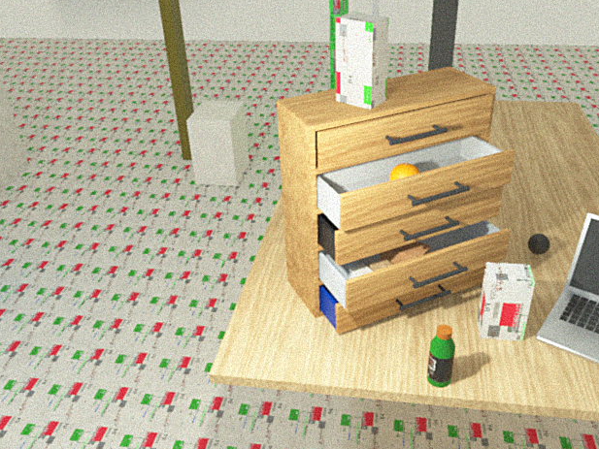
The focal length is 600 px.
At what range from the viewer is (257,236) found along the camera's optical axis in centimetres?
288.6

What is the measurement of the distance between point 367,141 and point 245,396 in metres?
1.162

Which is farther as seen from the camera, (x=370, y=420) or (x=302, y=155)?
(x=370, y=420)

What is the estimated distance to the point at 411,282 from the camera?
1.310 meters

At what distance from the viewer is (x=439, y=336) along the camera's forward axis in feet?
3.851

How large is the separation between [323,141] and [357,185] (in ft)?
0.660

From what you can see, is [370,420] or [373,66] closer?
[373,66]

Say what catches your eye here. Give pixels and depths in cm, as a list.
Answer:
- box (505, 301): 128.1 cm
- ball (539, 243): 157.1 cm

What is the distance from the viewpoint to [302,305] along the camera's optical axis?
57.65 inches

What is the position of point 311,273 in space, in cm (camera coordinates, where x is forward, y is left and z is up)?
(137.0, -2.7, -11.3)

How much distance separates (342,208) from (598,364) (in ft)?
2.114

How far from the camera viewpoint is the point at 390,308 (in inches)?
54.78

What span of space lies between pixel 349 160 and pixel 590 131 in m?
1.459

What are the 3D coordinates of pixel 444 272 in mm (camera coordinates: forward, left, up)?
(1342, -324, -108)

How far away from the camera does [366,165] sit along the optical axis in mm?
1350

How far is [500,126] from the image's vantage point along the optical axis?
2331 millimetres

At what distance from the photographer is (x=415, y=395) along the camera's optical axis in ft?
4.005
